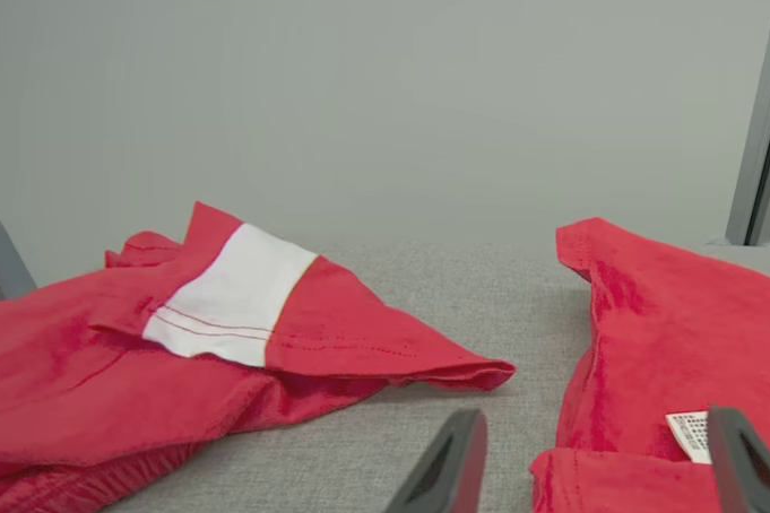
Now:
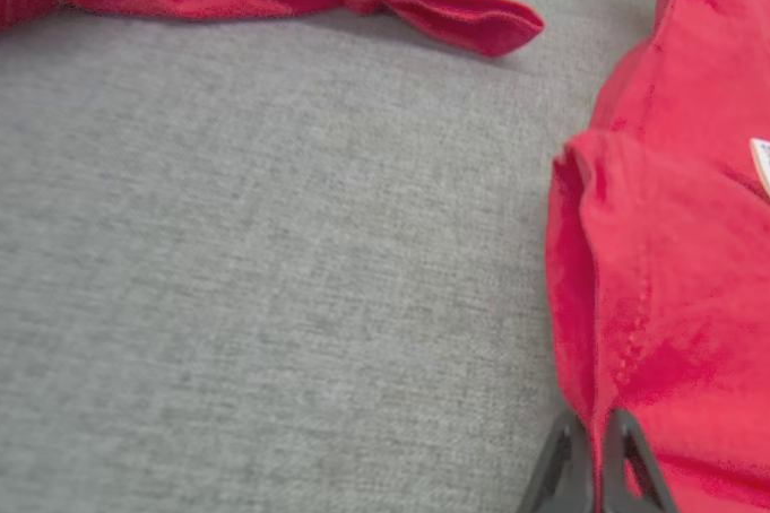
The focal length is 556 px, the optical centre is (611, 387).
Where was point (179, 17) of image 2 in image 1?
[289, 424]
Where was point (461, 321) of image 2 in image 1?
out of view
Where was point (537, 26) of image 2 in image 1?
[511, 370]
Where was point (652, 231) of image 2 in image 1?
[587, 512]
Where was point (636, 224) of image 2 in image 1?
[573, 512]
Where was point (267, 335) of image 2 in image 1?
out of view
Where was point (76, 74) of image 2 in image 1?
[232, 478]
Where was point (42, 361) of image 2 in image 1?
out of view
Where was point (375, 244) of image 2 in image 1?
out of view
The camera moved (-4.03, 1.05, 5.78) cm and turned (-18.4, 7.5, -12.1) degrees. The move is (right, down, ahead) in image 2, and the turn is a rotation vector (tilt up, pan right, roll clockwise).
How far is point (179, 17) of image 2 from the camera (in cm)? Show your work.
In image 1: (289, 424)
Lens distortion: too large to triangulate
Depth ≈ 13.0 cm
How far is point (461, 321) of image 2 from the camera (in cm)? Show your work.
In image 1: out of view, so can't triangulate
Depth ≈ 11.5 cm
